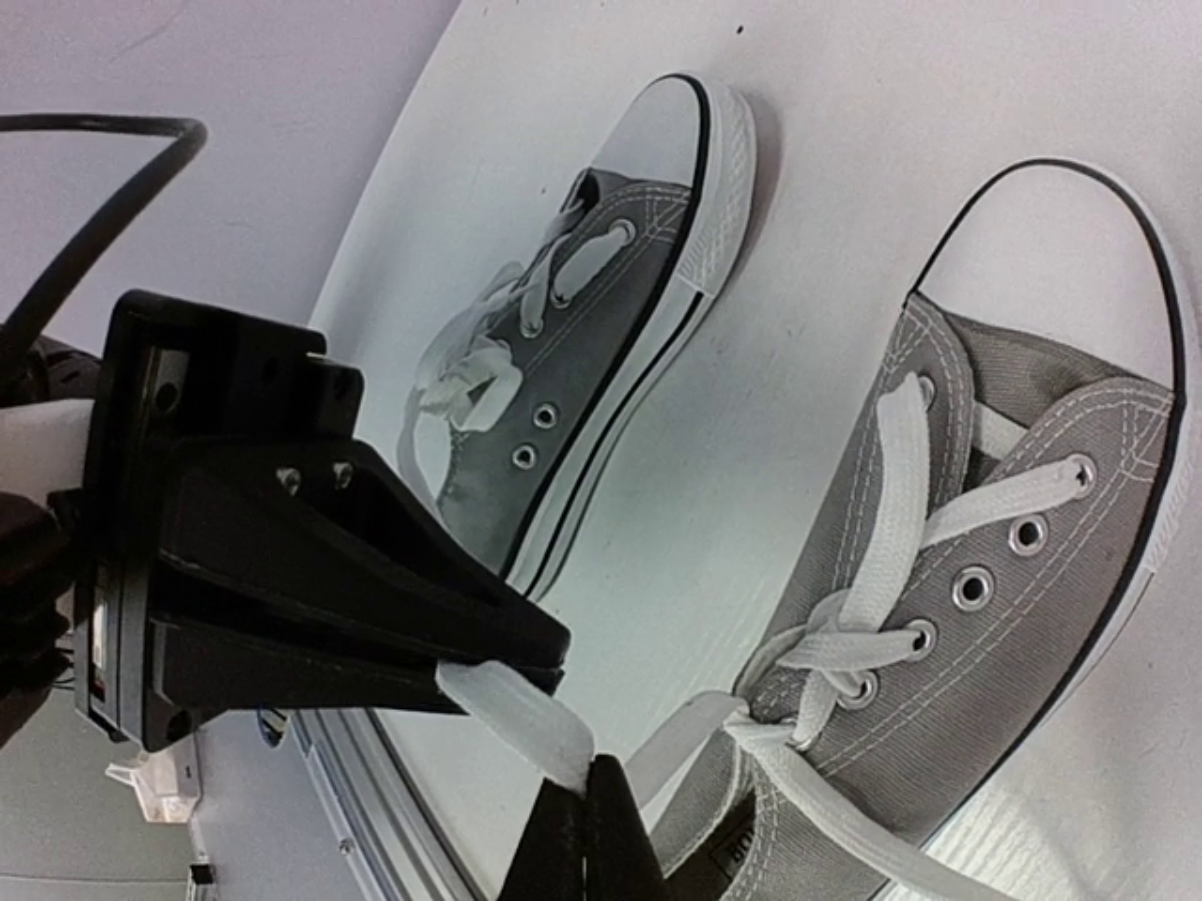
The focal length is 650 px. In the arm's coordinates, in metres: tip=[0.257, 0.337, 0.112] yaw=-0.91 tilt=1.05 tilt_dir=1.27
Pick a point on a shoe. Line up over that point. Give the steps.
Shoe: at (536, 376)
Going straight down, the gripper lands at: (762, 741)
Offset right in the picture ≈ -0.094 m
Offset up in the picture ≈ 0.123 m
Picture right, in the arm's axes = (cos(yaw), sin(yaw)) = (cos(-0.91), sin(-0.91)) = (0.614, -0.790)
Picture up, in the arm's axes = (-sin(yaw), cos(yaw)) = (0.790, 0.614)
Move = offset right * picture right + offset up * picture up = -0.094 * (0.614, -0.790) + 0.123 * (0.790, 0.614) = (0.039, 0.150) m
Target = tip + move = (0.257, 0.337) + (0.039, 0.150) = (0.296, 0.487) m
Length of the move = sqrt(0.039^2 + 0.150^2) = 0.155 m
Lined up before the move (within 0.02 m)? 0.155 >= 0.02, so no
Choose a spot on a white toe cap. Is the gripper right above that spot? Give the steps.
White toe cap: at (1048, 258)
Going straight down, the gripper lands at: (762, 741)
Offset right in the picture ≈ 0.079 m
Offset up in the picture ≈ 0.098 m
Picture right, in the arm's axes = (cos(yaw), sin(yaw)) = (cos(-0.91), sin(-0.91)) = (0.614, -0.790)
Picture up, in the arm's axes = (-sin(yaw), cos(yaw)) = (0.790, 0.614)
Move = offset right * picture right + offset up * picture up = 0.079 * (0.614, -0.790) + 0.098 * (0.790, 0.614) = (0.126, -0.002) m
Target = tip + move = (0.257, 0.337) + (0.126, -0.002) = (0.383, 0.335) m
Length of the move = sqrt(0.126^2 + (-0.002)^2) = 0.126 m
Lined up (within 0.02 m)? 0.126 >= 0.02, so no
